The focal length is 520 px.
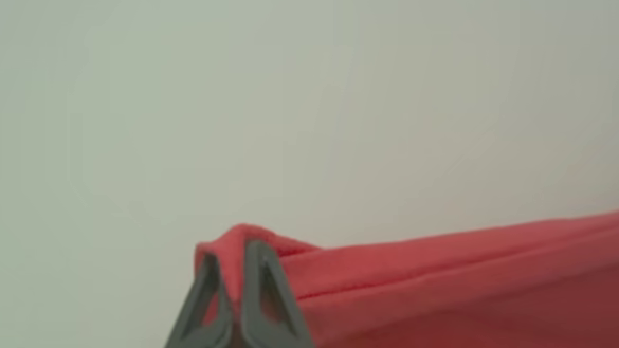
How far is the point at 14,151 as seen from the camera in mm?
218

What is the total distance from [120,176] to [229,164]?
7.1 centimetres

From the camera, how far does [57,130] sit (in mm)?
228

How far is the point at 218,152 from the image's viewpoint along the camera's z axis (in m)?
0.290

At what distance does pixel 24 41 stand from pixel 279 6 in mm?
185

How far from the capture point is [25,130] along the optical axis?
0.221 metres

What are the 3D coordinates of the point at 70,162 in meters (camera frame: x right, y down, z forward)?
(-0.112, -0.006, 0.230)

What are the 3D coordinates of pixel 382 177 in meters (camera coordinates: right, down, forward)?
(0.060, 0.004, 0.446)

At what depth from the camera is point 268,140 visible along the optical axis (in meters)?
0.355

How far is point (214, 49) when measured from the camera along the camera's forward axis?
35.0 centimetres

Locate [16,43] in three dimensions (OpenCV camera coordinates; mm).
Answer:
(-138, -63, 233)

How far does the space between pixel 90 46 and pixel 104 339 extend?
156 millimetres

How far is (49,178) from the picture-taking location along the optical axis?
224 mm

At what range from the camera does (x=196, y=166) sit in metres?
0.268

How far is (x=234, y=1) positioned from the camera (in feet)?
1.182
